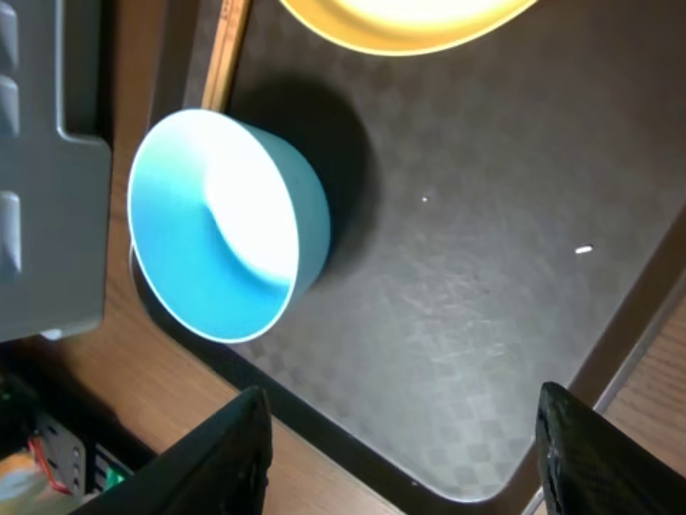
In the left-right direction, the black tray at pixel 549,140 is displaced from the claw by 7 cm to the right.
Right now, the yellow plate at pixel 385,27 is 18 cm from the gripper tips.
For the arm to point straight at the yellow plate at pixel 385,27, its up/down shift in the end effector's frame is 8 cm up.
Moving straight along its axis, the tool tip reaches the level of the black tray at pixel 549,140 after 13 cm.
